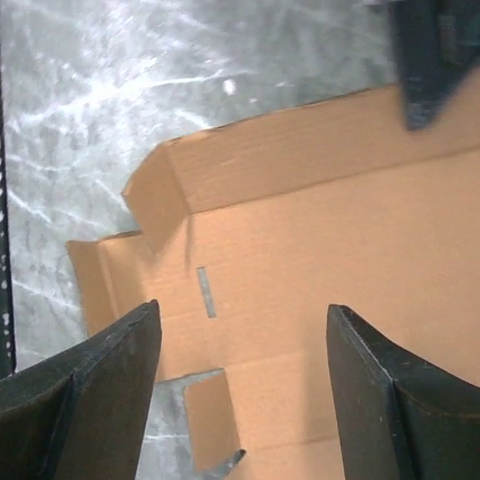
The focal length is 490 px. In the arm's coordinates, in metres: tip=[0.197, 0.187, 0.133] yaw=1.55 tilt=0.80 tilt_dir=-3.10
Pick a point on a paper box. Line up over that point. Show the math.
Paper box: at (307, 207)
Where the gripper would land: (269, 274)
Error right in the picture ≈ 0.021 m
Error up in the picture ≈ 0.038 m
Picture right, in the arm's axes = (cos(yaw), sin(yaw)) = (cos(1.55), sin(1.55)) = (0.021, 1.000)
Picture up, in the arm's axes = (-sin(yaw), cos(yaw)) = (-1.000, 0.021)
Move = error right × picture right + error up × picture up = 0.021 × (0.021, 1.000) + 0.038 × (-1.000, 0.021) = (-0.038, 0.022) m
New position = tip + move = (0.197, 0.187) + (-0.038, 0.022) = (0.159, 0.209) m
Distance to move = √((-0.038)² + 0.022²) = 0.044 m
Already lined up (within 0.02 m)? 0.044 ≥ 0.02, so no
